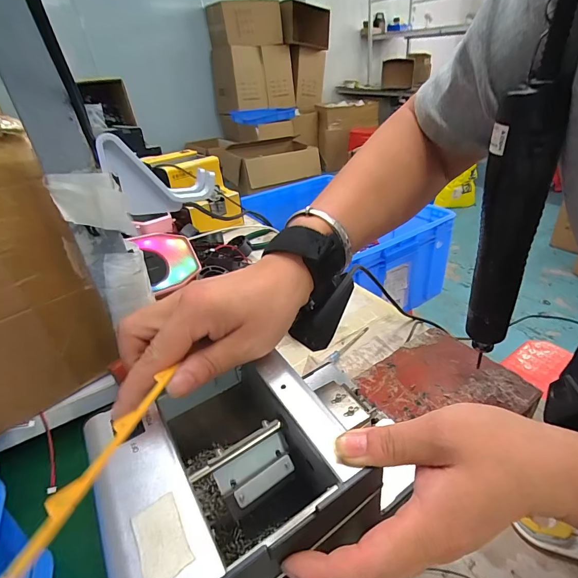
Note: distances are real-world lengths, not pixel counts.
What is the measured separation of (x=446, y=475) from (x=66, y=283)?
34.5 centimetres

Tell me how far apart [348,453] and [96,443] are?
14.6 centimetres

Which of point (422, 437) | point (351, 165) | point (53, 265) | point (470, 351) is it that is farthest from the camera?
point (470, 351)

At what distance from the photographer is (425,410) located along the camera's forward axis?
0.32m

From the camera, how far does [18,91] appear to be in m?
0.23

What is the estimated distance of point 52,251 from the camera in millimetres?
331

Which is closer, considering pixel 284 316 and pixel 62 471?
pixel 284 316

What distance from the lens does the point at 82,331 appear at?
1.252 feet

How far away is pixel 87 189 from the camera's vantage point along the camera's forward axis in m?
0.25

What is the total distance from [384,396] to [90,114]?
5.449ft

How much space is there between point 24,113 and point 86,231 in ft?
0.25

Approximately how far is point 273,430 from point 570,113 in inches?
9.81

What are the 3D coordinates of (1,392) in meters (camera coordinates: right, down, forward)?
(-0.253, 0.093, 0.344)

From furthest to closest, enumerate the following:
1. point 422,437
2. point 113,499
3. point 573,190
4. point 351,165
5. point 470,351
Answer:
1. point 470,351
2. point 351,165
3. point 573,190
4. point 113,499
5. point 422,437

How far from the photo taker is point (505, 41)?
0.21 m

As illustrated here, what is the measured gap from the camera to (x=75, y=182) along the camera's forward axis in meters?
0.25

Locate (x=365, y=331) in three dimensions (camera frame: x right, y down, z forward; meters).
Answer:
(0.109, 0.059, 0.480)

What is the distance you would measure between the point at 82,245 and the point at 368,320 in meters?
0.35

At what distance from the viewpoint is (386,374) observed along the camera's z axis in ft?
1.17

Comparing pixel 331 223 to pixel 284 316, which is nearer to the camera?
pixel 284 316

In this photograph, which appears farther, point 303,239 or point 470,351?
point 470,351

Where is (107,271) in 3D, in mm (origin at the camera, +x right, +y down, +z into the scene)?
(-137, -12, 290)

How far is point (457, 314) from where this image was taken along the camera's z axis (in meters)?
1.81
